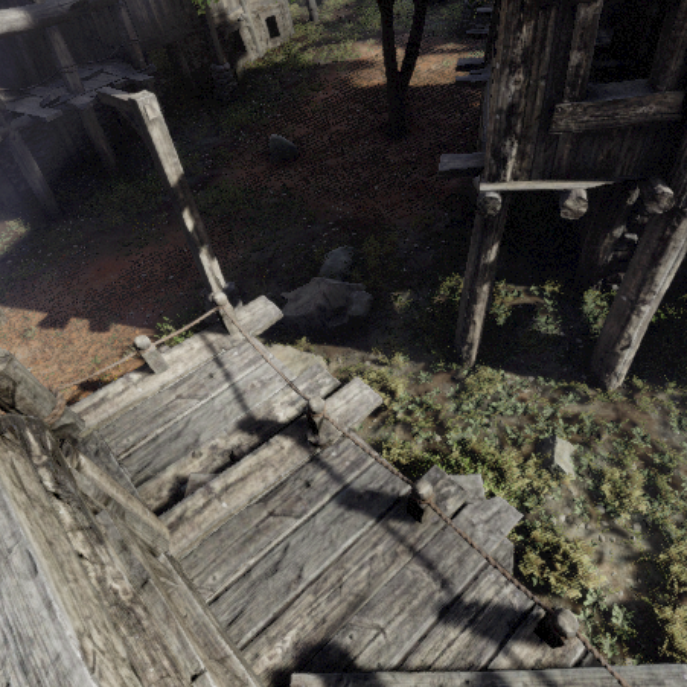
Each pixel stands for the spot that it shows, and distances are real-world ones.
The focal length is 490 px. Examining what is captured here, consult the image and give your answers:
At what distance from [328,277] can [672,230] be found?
6.61 meters

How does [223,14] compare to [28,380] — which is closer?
[28,380]

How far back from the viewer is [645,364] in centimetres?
811

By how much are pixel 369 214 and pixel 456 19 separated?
48.8 feet

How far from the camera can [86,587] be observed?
2.36 m

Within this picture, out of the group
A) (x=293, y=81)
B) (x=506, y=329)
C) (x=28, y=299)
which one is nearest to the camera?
(x=506, y=329)

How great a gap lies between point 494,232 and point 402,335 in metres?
3.24

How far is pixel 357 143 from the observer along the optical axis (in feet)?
49.7

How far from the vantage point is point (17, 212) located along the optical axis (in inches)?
603

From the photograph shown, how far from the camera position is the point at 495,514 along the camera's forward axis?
17.2ft

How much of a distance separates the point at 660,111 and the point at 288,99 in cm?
1547

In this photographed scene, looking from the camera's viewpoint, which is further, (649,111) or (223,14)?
(223,14)

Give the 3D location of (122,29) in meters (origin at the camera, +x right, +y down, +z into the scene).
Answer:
(-6.68, -9.54, 14.59)

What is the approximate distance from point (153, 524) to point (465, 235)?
28.6 ft

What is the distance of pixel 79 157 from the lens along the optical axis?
54.9 ft

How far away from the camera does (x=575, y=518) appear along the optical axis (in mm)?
6832

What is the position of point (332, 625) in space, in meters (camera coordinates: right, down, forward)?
(-0.09, 2.60, 4.63)

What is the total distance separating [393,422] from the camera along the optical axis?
324 inches

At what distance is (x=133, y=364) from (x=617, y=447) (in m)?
9.05

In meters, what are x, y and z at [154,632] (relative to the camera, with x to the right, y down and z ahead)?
(-0.90, 1.38, 2.43)

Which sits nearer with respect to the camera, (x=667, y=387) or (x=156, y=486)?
(x=156, y=486)

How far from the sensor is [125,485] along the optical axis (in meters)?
5.71

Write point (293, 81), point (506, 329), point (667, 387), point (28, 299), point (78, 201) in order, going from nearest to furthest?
point (667, 387) → point (506, 329) → point (28, 299) → point (78, 201) → point (293, 81)
